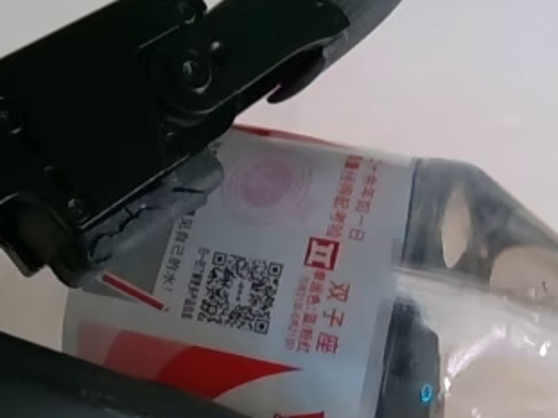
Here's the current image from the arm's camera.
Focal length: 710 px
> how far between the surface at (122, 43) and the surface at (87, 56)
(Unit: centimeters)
About 0.5 centimeters apart.
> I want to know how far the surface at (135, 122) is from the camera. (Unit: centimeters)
Around 8.4 centimeters.
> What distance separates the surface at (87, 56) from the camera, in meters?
That's 0.083 meters.
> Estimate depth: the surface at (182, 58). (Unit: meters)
That's 0.087 meters.
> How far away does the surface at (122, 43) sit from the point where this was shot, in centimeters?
Somewhere near 8.5 centimeters.
